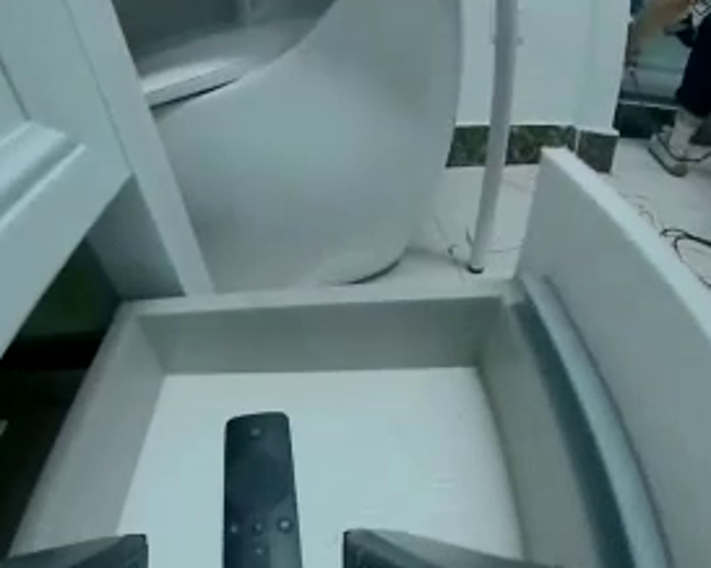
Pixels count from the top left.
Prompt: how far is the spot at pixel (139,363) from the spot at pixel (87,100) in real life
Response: Roughly 0.144 m in a straight line.

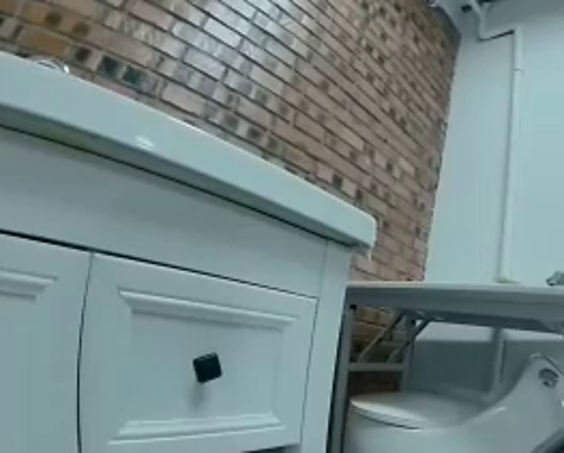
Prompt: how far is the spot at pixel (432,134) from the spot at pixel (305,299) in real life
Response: Roughly 1.330 m in a straight line.

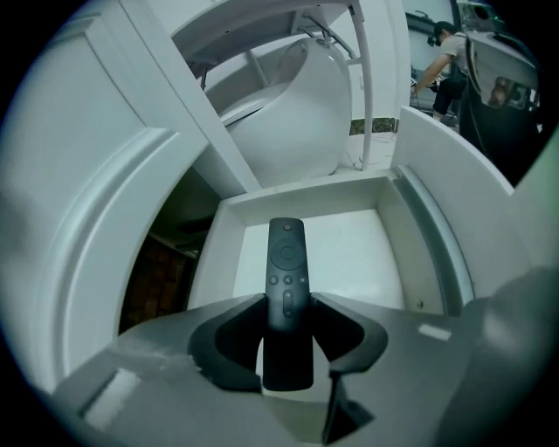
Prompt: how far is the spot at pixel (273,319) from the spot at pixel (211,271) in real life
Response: Roughly 0.092 m in a straight line.

